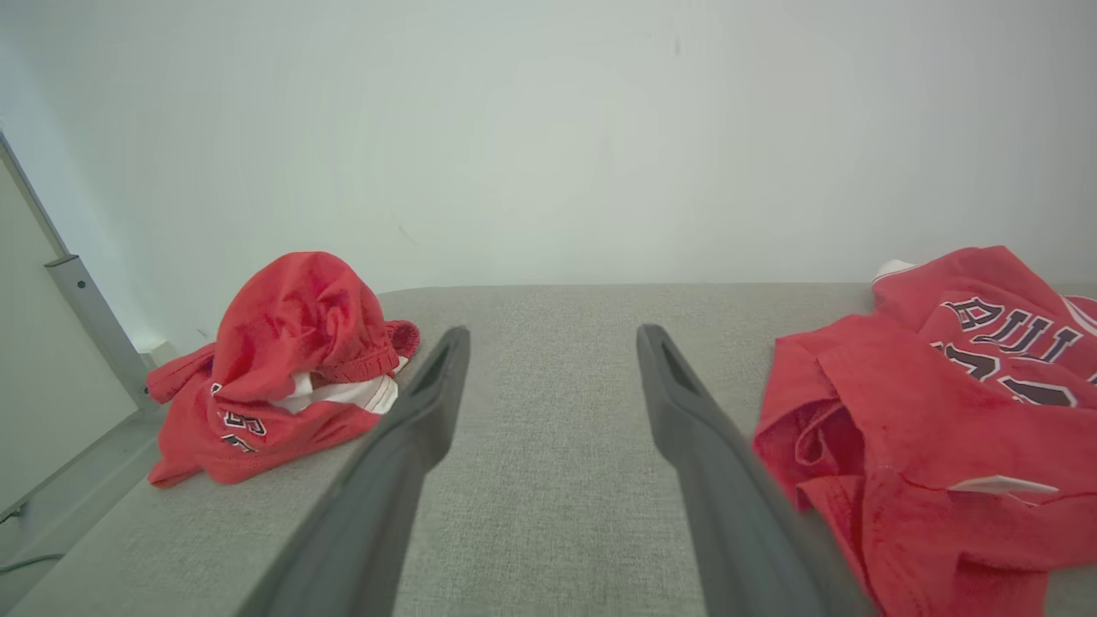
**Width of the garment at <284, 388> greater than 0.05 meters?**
Yes

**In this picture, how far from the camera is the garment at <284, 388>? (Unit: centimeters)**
24 centimeters

